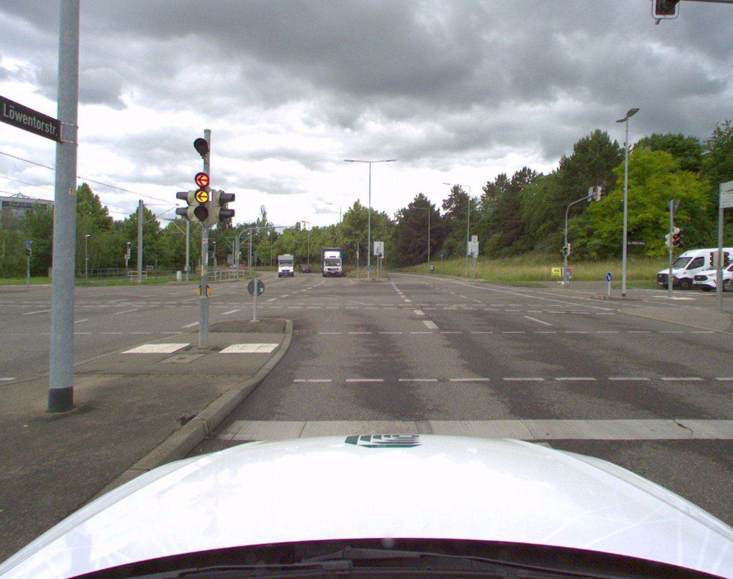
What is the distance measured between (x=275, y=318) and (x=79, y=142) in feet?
25.2

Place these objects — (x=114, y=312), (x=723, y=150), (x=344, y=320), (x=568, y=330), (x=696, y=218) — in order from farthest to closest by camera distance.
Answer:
(x=723, y=150)
(x=696, y=218)
(x=114, y=312)
(x=344, y=320)
(x=568, y=330)

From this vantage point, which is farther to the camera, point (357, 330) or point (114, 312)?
point (114, 312)

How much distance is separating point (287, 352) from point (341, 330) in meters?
2.72

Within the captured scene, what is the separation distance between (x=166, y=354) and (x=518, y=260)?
58.2m

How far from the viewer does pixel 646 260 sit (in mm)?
43904

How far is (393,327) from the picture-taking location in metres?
11.0

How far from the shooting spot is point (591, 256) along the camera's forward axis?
47249 millimetres

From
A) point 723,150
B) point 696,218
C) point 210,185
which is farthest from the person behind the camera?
point 723,150

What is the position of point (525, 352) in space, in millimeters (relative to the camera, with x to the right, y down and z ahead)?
(2704, 1058, 7747)

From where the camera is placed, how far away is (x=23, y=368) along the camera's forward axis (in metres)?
7.09

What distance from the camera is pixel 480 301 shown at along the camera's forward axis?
18.9 m

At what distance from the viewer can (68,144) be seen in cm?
433

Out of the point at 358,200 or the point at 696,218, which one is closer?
the point at 696,218

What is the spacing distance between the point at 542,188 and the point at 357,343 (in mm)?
54360

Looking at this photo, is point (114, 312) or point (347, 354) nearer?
point (347, 354)

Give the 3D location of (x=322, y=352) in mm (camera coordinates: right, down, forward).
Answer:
(-774, 1079, 8143)

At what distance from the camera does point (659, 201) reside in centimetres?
4531

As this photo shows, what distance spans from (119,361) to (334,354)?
11.0ft

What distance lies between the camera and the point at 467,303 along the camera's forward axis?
17537 mm

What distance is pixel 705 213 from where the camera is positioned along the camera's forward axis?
44875 millimetres

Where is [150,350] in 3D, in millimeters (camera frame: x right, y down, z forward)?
(-3773, 1044, 8096)

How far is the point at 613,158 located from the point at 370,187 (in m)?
29.1
